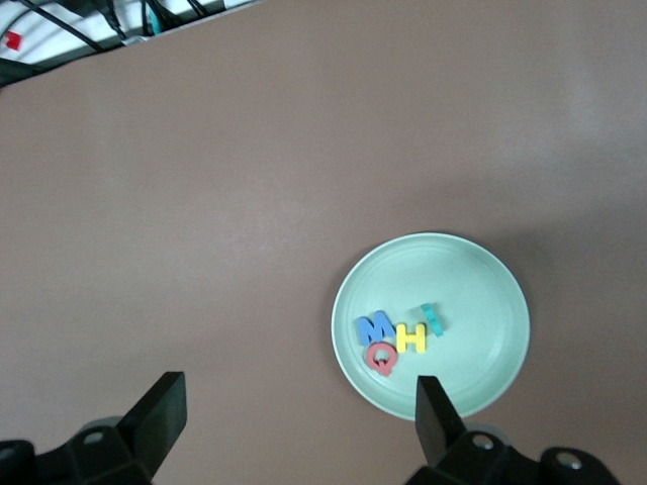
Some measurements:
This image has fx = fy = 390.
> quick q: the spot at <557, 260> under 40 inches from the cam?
yep
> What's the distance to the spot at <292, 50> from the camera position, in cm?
It's about 42.5 centimetres away.
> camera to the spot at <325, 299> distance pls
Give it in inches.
Roughly 17.3 inches from the viewpoint.
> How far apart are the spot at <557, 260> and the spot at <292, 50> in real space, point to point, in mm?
Approximately 361 millimetres.
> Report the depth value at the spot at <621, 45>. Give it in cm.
38.8 centimetres, roughly.
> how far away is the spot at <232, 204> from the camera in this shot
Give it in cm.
Its depth is about 44.5 centimetres.
